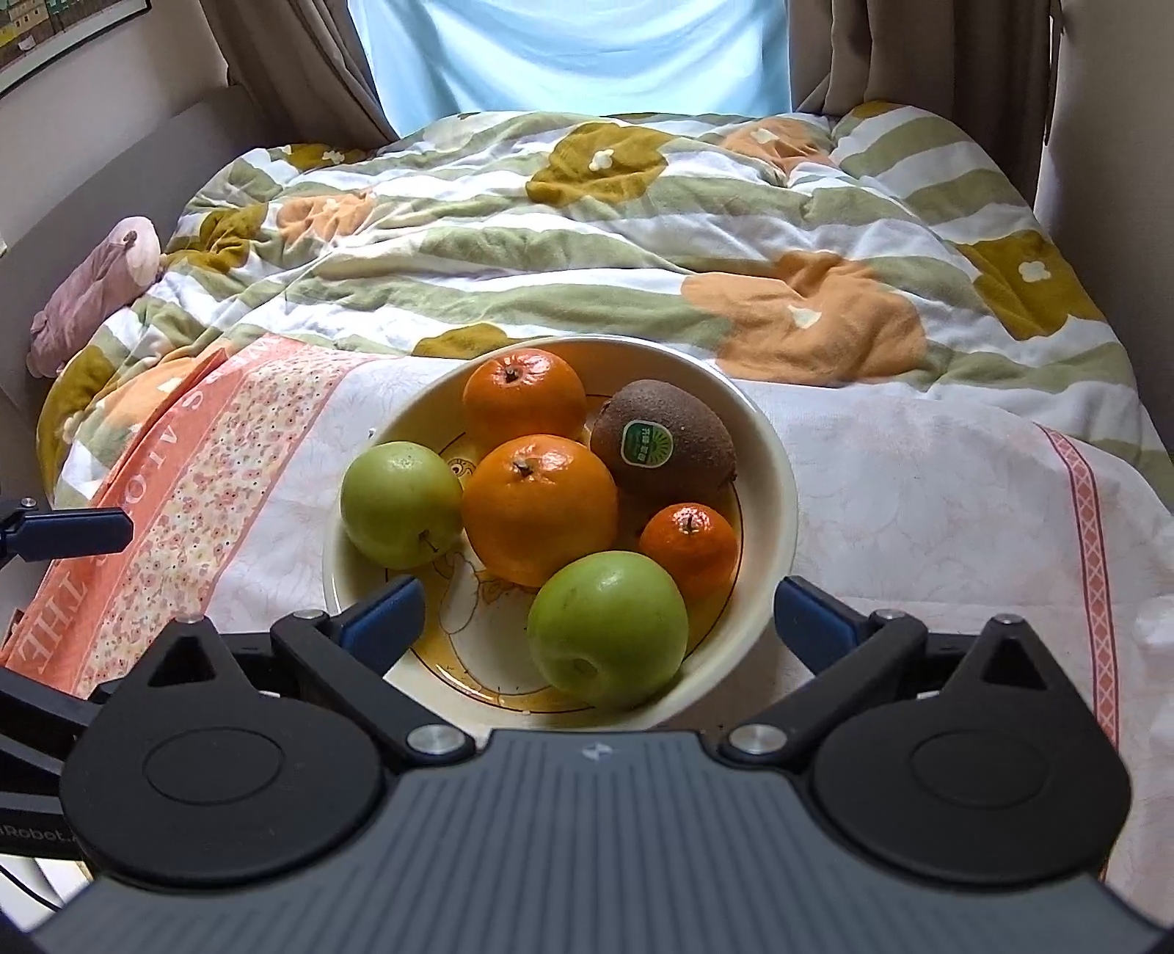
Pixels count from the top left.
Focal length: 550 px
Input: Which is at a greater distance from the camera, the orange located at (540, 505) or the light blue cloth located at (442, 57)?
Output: The light blue cloth
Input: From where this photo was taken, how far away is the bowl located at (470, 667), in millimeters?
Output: 204 millimeters
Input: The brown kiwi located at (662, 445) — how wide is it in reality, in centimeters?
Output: 4.9 centimeters
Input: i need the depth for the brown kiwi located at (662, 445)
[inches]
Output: 8.3 inches
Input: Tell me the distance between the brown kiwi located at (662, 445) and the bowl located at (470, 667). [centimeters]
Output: 11.7 centimeters
